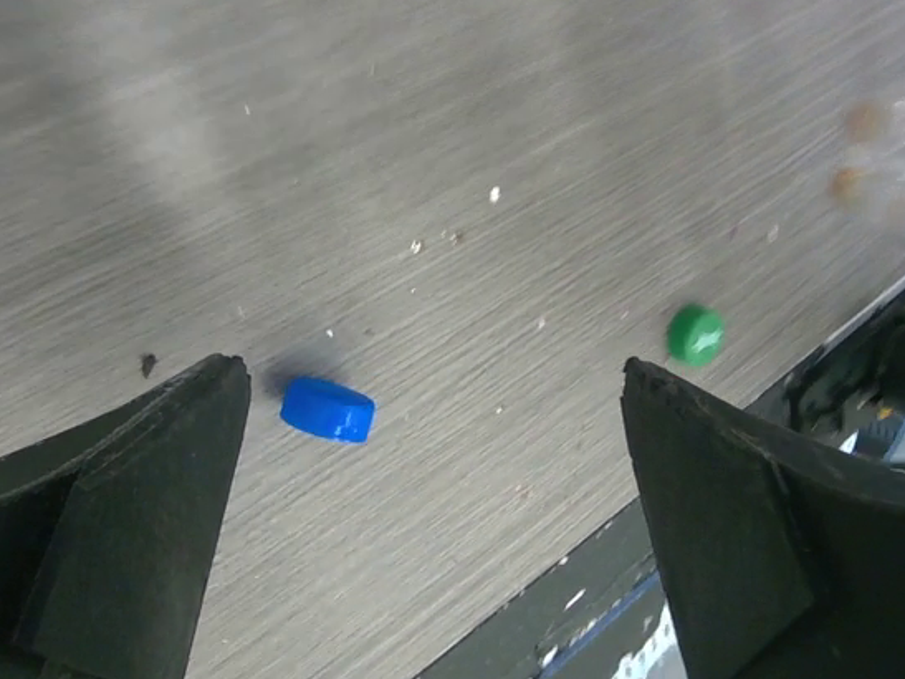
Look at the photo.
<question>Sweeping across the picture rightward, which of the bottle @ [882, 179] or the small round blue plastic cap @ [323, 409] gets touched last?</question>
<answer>the bottle</answer>
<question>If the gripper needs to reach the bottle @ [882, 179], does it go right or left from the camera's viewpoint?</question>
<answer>right</answer>
